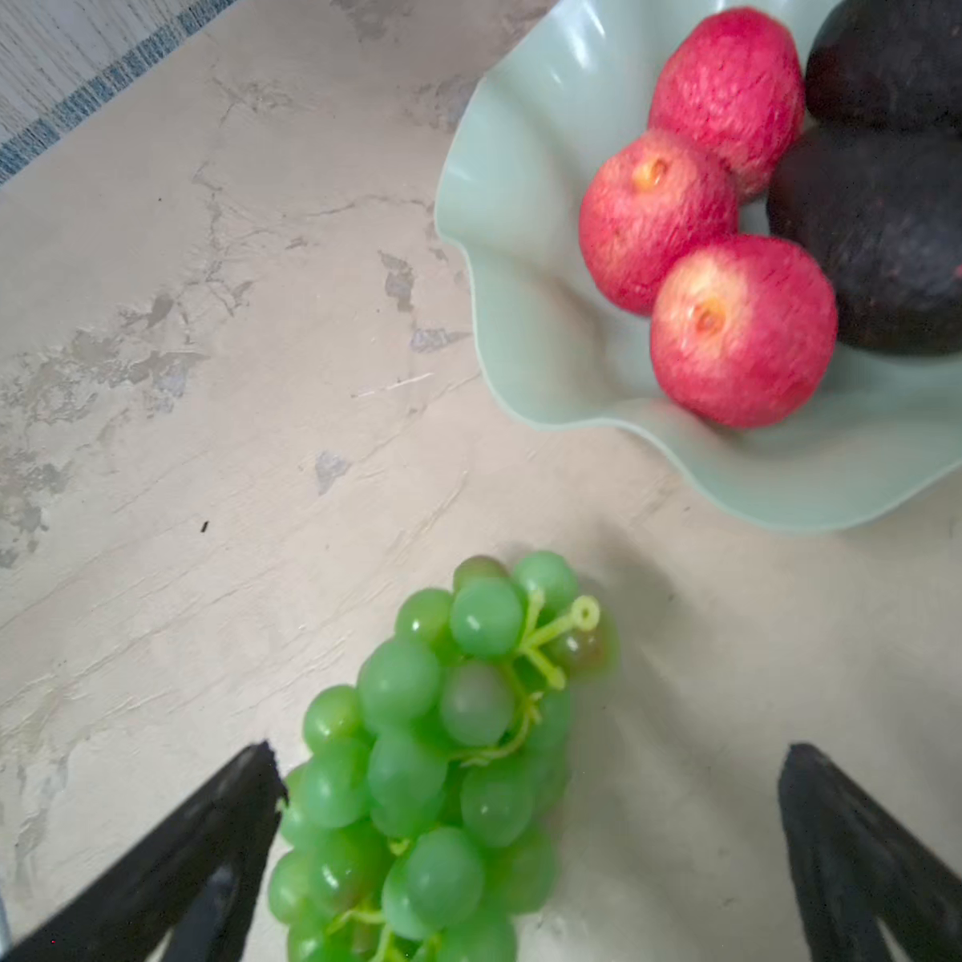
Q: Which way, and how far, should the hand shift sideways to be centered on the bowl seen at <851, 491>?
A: 8.0 centimeters to the right
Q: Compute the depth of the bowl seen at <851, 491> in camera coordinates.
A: around 13.2 centimeters
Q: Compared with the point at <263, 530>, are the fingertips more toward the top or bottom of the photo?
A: bottom
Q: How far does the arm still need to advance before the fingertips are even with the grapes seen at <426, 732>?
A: around 2.6 centimeters
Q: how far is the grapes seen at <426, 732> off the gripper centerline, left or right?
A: 2.2 centimeters to the left
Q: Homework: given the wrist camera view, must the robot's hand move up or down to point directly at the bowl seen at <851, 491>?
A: up
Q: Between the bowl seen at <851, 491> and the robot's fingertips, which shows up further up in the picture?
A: the bowl seen at <851, 491>
